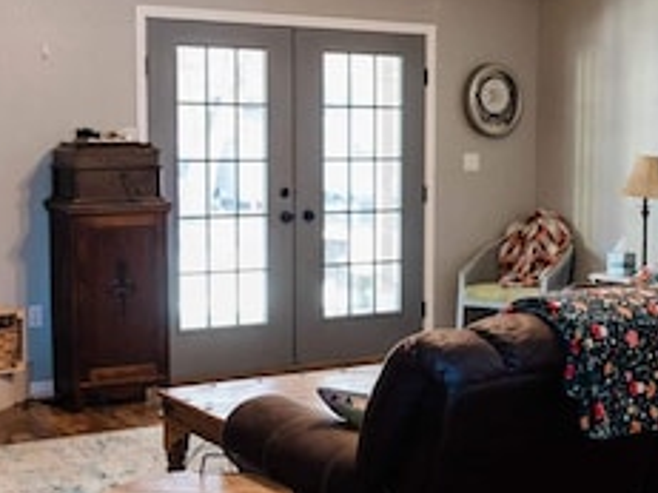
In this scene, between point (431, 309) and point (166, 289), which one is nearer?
point (166, 289)

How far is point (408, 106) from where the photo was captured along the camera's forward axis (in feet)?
24.8

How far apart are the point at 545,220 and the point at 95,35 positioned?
308cm

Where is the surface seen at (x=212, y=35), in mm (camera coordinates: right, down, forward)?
(-652, -1189, 6846)

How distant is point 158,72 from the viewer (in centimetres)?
670

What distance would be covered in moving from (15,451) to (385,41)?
135 inches

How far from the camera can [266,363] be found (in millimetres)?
7236

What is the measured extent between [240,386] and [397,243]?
308 cm

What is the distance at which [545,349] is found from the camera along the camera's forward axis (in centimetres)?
276

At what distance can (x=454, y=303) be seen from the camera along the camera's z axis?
25.9ft

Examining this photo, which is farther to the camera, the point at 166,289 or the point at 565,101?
the point at 565,101

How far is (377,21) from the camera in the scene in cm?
735

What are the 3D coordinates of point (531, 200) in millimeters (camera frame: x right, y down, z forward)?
(1370, -308, 8075)

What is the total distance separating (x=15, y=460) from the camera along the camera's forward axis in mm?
5253

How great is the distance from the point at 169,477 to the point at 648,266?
4409 mm

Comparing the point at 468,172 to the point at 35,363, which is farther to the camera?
the point at 468,172

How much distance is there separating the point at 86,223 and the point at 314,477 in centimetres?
333

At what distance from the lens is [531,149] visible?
8029 mm

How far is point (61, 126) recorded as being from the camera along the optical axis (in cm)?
647

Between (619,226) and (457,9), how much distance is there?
172 cm

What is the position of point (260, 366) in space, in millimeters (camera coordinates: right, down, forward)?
(-401, 712, 7210)
